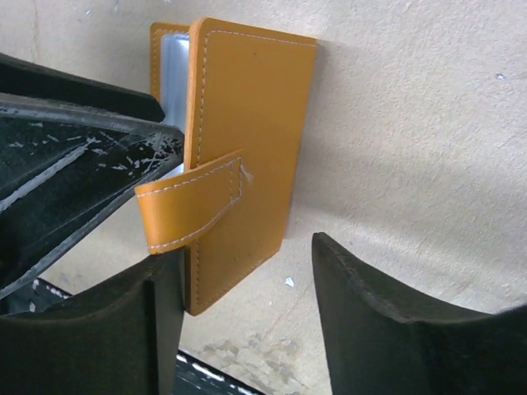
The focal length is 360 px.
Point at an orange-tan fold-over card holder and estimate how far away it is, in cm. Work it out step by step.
Position in the image: (213, 209)
Opposite edges: (187, 309), (236, 24)
Span in the image = √((236 − 187)² + (309 − 24)²) = 289 px
Actual span ≈ 9.8 cm
Distance = focal length × actual span / span in the image = 360 × 9.8 / 289 = 12.2 cm
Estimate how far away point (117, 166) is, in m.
0.123
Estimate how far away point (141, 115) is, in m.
0.170
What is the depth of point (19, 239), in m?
0.116
